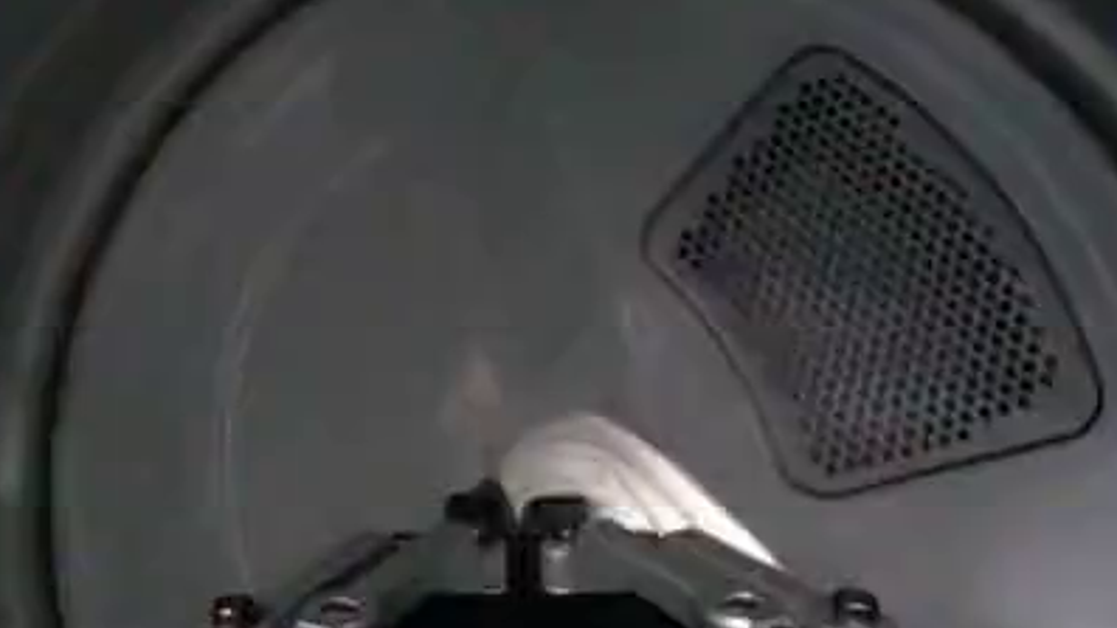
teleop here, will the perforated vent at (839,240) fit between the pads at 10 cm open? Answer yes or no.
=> no
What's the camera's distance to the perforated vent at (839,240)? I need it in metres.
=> about 0.516 m
